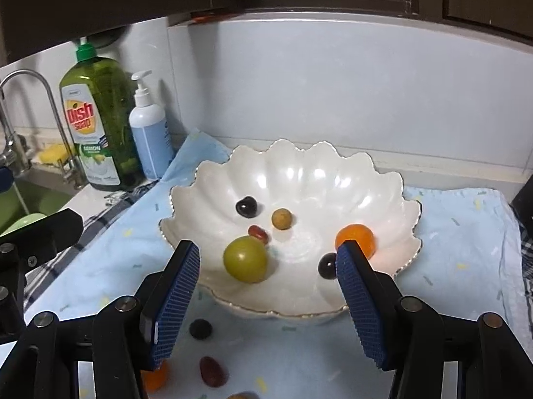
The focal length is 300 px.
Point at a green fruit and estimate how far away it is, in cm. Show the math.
Pixel: (245, 259)
Edges: (245, 235), (245, 282)
Size in the image = 282 - 235 = 47 px
Actual size ≈ 4.7 cm
Distance from the camera = focal length · actual size / size in the image = 300 · 4.7 / 47 = 30.0 cm
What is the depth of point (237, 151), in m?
0.419
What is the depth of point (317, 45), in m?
0.368
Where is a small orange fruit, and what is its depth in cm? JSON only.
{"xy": [364, 235], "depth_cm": 29.9}
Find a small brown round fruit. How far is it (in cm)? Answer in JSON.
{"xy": [281, 217], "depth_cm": 35.8}
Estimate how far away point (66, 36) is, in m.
0.200
